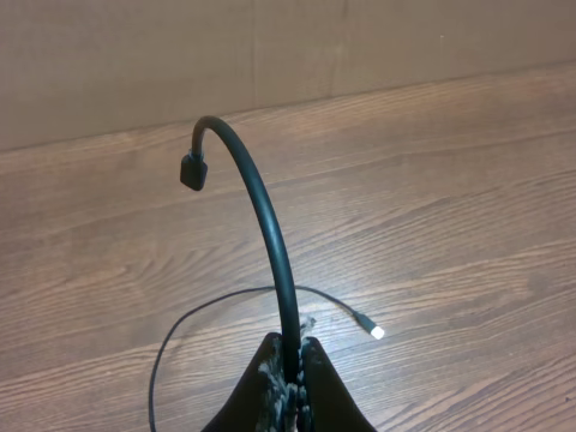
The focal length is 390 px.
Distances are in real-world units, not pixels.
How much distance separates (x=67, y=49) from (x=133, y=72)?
0.295 ft

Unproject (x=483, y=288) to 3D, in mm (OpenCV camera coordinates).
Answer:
(303, 113, 595)

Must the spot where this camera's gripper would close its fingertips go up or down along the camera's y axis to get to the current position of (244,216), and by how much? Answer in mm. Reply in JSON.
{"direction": "up", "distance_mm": 33}

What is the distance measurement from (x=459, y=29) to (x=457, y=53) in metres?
0.061

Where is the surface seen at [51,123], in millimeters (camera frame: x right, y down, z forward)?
(-390, -153, 648)

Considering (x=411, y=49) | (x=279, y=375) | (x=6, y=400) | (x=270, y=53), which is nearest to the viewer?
(x=279, y=375)

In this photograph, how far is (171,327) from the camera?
1.812ft

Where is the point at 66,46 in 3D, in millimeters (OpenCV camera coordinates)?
(-304, -233, 539)

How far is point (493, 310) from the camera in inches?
22.84

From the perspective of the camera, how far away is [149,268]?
589mm

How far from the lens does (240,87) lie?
0.678m

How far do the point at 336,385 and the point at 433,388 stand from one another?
54.1cm

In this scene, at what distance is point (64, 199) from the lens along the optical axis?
2.087 feet

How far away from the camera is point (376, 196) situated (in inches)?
26.04

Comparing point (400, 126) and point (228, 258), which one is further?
point (400, 126)

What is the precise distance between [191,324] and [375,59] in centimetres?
54.3

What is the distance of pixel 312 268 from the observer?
0.600m

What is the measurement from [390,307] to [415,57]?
460 mm

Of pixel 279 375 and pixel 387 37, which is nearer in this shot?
pixel 279 375

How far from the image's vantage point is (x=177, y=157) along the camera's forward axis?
2.233 ft

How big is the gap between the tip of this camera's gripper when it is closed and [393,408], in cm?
49.6

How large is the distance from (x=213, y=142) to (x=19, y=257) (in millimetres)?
348

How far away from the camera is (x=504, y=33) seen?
71.3cm

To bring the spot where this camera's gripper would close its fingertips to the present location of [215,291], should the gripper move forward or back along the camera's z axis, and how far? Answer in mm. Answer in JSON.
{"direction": "forward", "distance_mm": 483}

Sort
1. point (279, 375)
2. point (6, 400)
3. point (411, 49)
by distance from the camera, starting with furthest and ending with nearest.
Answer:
point (411, 49)
point (6, 400)
point (279, 375)

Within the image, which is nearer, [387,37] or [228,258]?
[228,258]

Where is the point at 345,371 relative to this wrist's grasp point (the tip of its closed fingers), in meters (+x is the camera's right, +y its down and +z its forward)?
(0.077, 0.180, 0.439)
